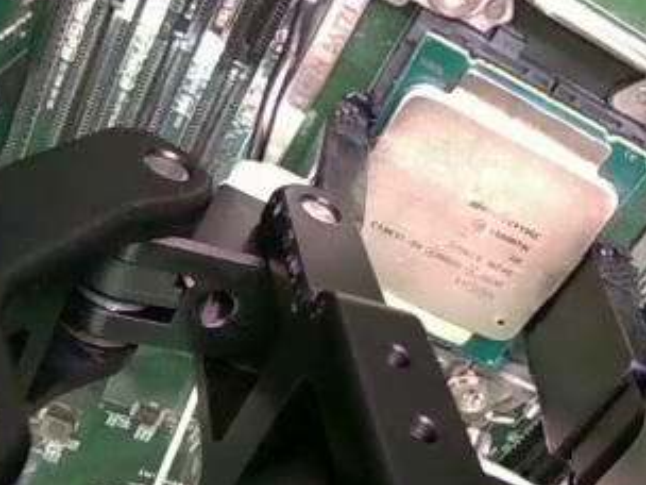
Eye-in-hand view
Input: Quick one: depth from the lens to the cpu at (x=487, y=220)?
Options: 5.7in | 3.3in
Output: 5.7in
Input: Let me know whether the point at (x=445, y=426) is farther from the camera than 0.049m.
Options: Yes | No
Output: Yes
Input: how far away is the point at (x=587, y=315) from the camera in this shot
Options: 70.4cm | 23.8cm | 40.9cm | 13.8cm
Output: 13.8cm
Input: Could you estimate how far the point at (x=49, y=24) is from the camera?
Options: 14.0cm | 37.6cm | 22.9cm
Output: 14.0cm
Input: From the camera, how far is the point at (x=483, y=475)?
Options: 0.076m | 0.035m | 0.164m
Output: 0.076m
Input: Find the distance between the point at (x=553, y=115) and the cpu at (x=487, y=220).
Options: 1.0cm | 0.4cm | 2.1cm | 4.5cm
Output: 2.1cm
